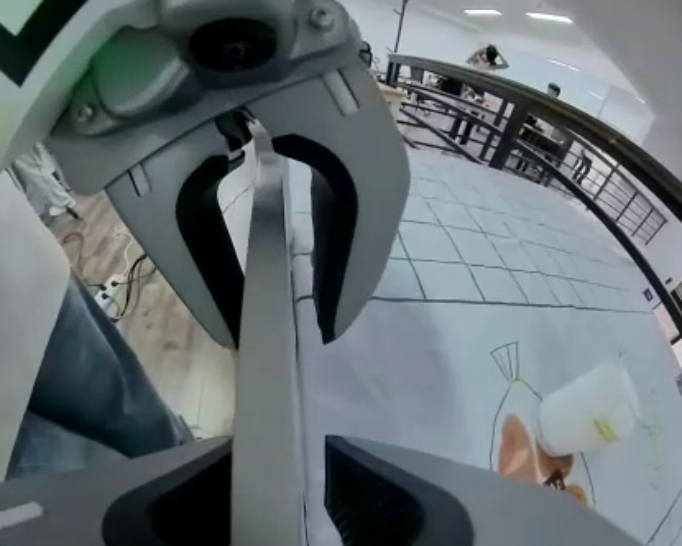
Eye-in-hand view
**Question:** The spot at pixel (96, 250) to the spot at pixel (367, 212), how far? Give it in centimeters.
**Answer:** 173.3

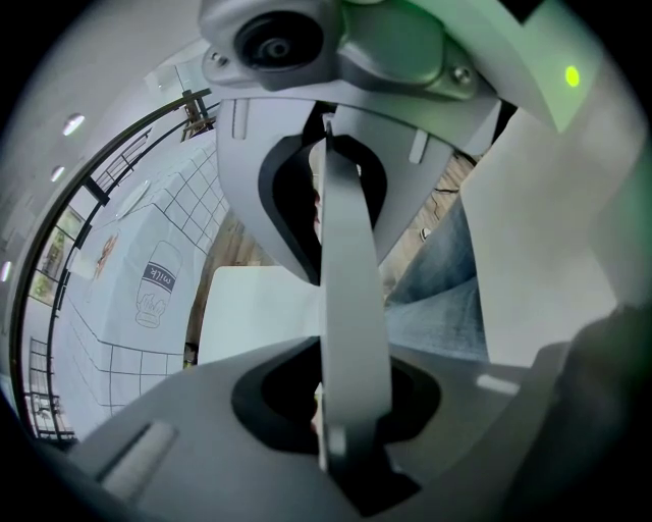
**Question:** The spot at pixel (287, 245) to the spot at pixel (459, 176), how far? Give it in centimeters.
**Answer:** 246.1

